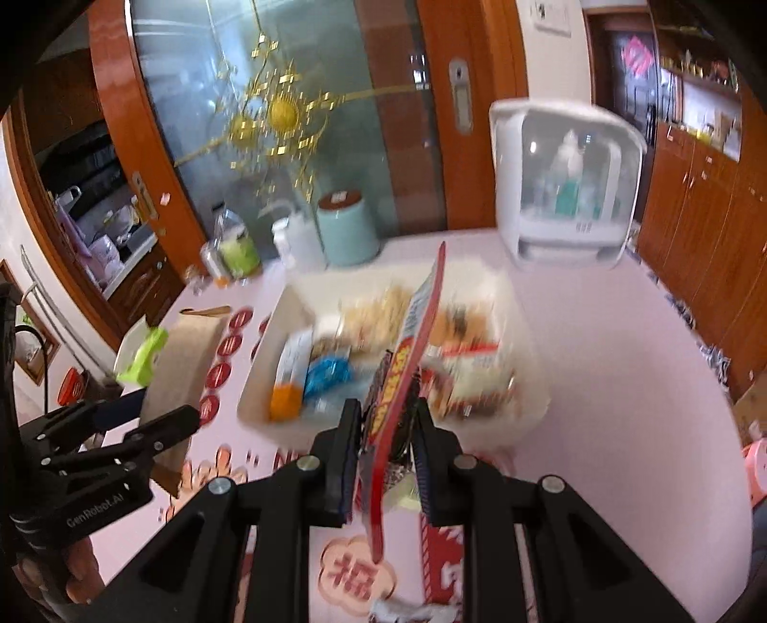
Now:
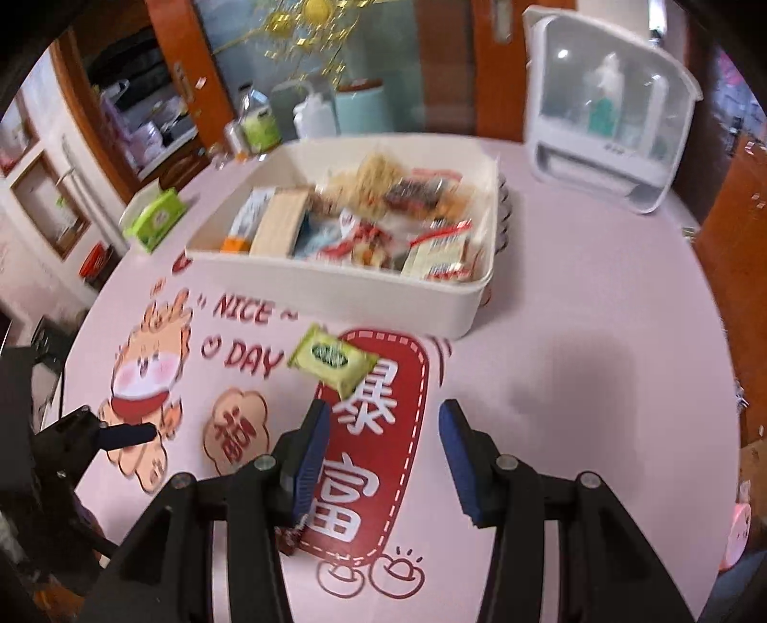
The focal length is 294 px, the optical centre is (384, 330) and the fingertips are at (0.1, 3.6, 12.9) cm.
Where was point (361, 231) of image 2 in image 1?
[418, 377]
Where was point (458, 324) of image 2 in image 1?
[524, 435]
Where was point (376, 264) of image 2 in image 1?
[445, 407]
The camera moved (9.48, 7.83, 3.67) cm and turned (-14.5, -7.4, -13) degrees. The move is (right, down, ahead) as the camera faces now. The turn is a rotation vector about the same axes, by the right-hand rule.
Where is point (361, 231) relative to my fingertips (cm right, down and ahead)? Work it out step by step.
In image 1: (418, 377)
Lens distortion: small
Without the rotation = (418, 377) rotated by (14.5, 7.4, 13) degrees = (453, 314)
Parallax in x = 453 - 361 = 92 px
Pixels from centre = 453 - 384 = 69 px
Depth = (focal length × move right - pixels from centre × move ahead) / parallax = (294 × 9.48 - 69 × 3.67) / 92 = (2787.12 - 253.23) / 92 = 2533.89 / 92 = 27.5 cm
Right of the camera ≈ -2.3 cm
Down from the camera ≈ -9.6 cm
Offset = (right, down, depth) - fingertips = (-2.3, -9.6, 27.5) - (0.1, 3.6, 12.9) = (-2.4, -13.2, 14.6) cm
Would the fingertips close on that exact spot? no
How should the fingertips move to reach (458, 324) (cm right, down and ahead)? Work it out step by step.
In image 1: (524, 435)
Lens distortion: too large to triangulate
Depth ≈ 23.1 cm
Right of the camera = (x - centre x) × depth / focal length = (458 - 384) × 23.1 / 294 = 5.8 cm
Down from the camera = (y - centre y) × depth / focal length = (324 - 330) × 23.1 / 294 = -0.5 cm
Offset = (right, down, depth) - fingertips = (5.8, -0.5, 23.1) - (0.1, 3.6, 12.9) = (5.7, -4.1, 10.2) cm
Would the fingertips close on that exact spot? no
